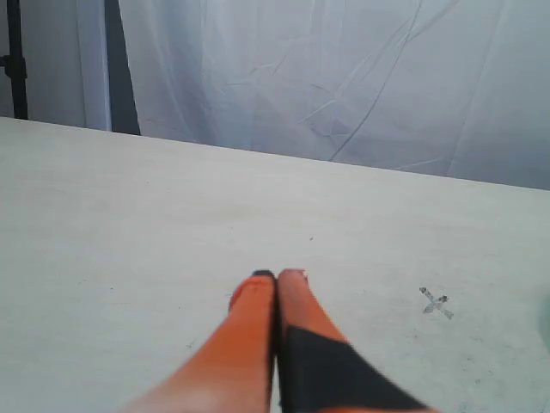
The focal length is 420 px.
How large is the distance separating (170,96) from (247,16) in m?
0.221

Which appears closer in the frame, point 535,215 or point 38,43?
point 535,215

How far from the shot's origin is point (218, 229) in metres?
0.490

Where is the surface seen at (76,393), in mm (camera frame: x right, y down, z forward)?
(-135, 141, 293)

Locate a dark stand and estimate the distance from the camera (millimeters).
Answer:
[15, 60], 719 millimeters

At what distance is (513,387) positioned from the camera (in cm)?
34.4

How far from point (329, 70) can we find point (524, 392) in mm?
594

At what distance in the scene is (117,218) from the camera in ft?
1.589

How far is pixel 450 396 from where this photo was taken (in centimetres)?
33.0

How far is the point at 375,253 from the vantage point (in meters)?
0.490

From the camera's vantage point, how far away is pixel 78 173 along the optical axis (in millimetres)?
563

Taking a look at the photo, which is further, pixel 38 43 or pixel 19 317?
pixel 38 43

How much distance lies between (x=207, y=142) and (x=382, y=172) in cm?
37.2

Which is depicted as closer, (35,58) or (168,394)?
(168,394)

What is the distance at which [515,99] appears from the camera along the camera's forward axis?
0.780 meters

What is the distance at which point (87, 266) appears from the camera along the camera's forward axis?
1.335 feet

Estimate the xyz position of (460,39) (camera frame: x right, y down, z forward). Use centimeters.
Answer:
(31.9, -25.5, 73.3)

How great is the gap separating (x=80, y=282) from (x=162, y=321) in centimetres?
9.0
